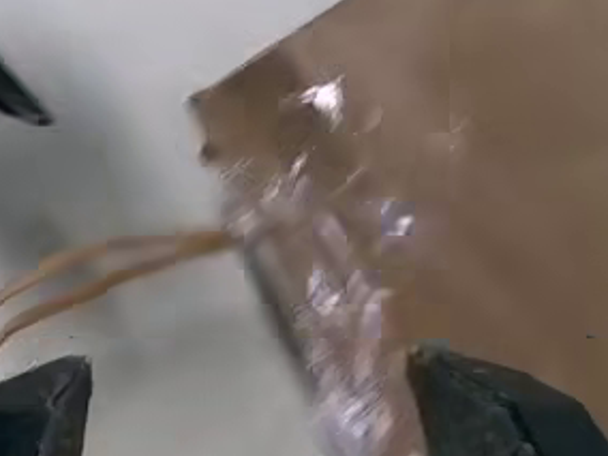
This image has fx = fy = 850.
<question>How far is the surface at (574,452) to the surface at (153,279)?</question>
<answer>about 197 millimetres</answer>
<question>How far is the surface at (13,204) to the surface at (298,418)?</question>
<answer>about 130 millimetres</answer>
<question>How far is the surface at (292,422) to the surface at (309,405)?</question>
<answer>about 7 millimetres</answer>
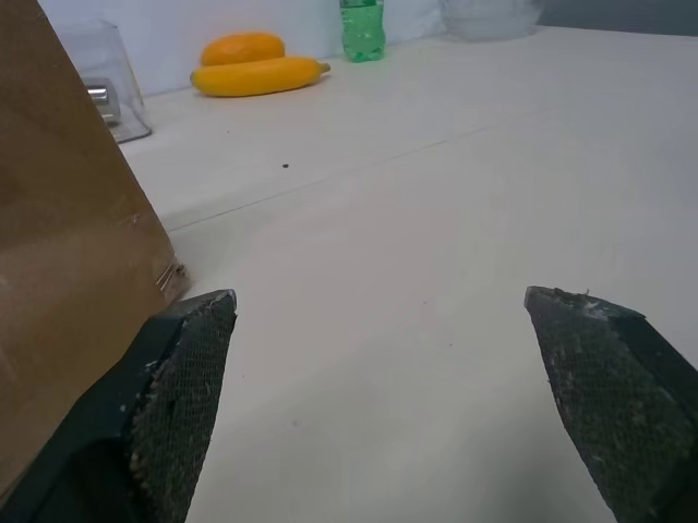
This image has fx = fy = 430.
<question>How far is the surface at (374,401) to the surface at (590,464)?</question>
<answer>about 74 millimetres</answer>
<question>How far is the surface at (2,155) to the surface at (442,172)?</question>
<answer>about 227 millimetres</answer>
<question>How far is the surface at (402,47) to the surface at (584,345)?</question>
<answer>about 677 millimetres</answer>
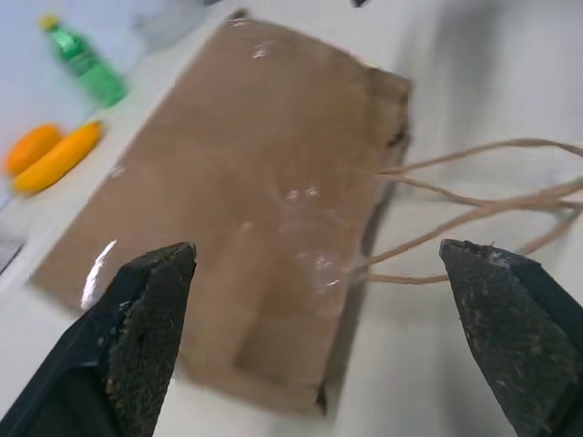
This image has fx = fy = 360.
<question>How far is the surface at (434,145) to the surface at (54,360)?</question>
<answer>about 233 millimetres</answer>
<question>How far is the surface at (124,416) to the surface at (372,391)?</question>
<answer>about 119 millimetres</answer>
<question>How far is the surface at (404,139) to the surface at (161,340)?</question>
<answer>about 221 millimetres</answer>
